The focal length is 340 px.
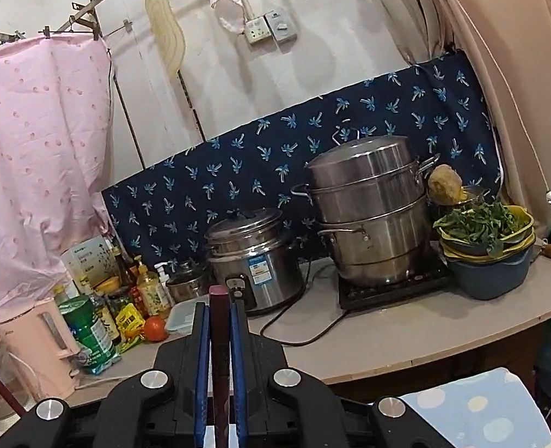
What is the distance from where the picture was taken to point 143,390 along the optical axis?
6.2 cm

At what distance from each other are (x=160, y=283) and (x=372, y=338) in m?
0.730

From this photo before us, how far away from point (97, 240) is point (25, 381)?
2.307 feet

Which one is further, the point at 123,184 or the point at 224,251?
the point at 123,184

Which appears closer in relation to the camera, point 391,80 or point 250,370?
point 250,370

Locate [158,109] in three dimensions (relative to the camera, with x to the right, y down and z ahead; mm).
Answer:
(-447, -454, 1211)

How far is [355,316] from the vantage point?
0.754 m

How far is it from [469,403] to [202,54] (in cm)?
129.9

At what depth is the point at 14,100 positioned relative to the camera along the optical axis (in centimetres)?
82.9

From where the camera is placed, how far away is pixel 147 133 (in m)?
1.239

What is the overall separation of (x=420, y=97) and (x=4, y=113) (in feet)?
4.452

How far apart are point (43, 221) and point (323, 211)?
885mm

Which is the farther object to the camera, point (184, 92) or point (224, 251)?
point (184, 92)

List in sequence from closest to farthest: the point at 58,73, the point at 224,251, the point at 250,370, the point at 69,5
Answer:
the point at 250,370 < the point at 224,251 < the point at 58,73 < the point at 69,5

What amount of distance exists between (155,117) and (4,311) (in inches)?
35.40

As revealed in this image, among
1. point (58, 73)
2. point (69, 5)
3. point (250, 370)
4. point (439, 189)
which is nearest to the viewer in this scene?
point (250, 370)

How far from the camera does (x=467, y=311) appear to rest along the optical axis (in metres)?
0.605

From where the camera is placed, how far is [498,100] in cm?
79.0

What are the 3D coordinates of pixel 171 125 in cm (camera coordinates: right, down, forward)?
(-39.0, -38.4, 121.8)

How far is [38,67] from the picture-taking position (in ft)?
2.897

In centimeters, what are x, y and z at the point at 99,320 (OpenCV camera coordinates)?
(-47.8, 26.8, 81.1)

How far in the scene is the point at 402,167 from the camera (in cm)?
69.1

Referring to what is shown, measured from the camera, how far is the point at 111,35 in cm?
114.9
